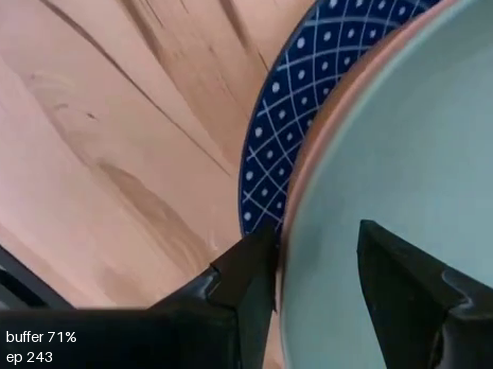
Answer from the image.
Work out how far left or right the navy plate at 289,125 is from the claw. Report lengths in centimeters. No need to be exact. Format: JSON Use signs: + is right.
{"right_cm": -1}
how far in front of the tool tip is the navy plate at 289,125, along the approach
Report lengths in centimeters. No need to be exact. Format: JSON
{"value_cm": 3}
